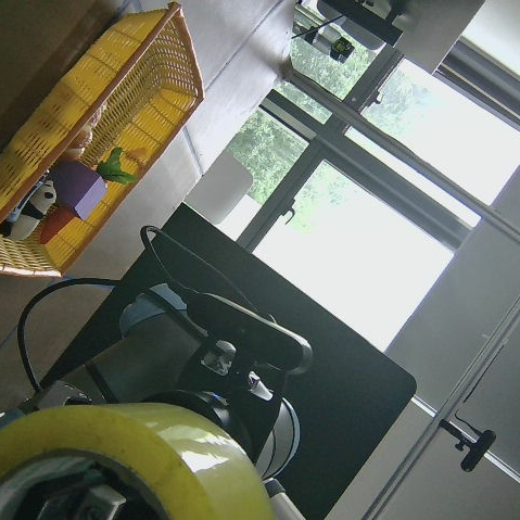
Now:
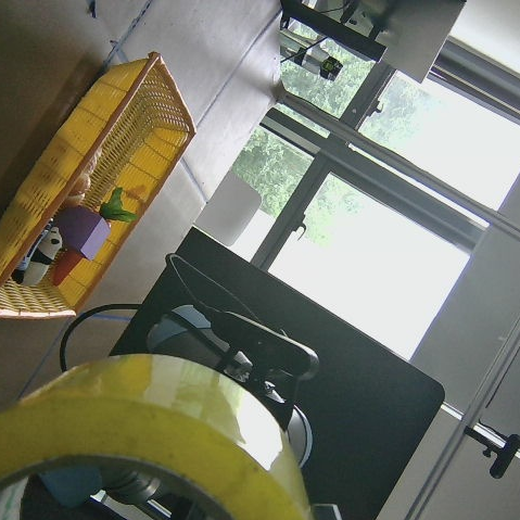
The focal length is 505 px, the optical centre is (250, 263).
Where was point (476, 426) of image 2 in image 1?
[451, 419]
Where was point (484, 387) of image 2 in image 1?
[463, 384]
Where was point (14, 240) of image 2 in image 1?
[6, 189]
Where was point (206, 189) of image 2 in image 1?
[204, 161]
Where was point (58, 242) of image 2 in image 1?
[51, 196]
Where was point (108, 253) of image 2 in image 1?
[100, 215]
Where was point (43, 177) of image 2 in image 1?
[43, 125]
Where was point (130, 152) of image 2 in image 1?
[134, 111]
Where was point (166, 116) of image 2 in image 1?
[175, 77]
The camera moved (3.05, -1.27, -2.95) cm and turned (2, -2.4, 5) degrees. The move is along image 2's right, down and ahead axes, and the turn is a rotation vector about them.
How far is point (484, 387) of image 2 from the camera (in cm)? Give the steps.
In image 1: (463, 384)
Lens distortion: small
With the camera's turn undone = (463, 384) rotated by (-2, 2.4, -5) degrees = (501, 385)
Parallax in x = 501 - 484 = 17 px
Pixels from centre = 501 - 250 = 251 px
Depth = (focal length × move right - pixels from centre × move ahead) / parallax = (505 × 3.05 - 251 × (-2.95)) / 17 = (1540.25 - (-740.45)) / 17 = 2280.7 / 17 = 134.2 cm
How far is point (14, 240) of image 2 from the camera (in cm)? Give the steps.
In image 1: (6, 189)
Lens distortion: small
With the camera's turn undone = (6, 189) rotated by (-2, 2.4, -5) degrees = (28, 228)
Parallax in x = 28 - 14 = 14 px
Pixels from centre = 28 - 250 = -222 px
Depth = (focal length × move right - pixels from centre × move ahead) / parallax = (505 × 3.05 - (-222) × (-2.95)) / 14 = (1540.25 - 654.9) / 14 = 885.35 / 14 = 63.2 cm
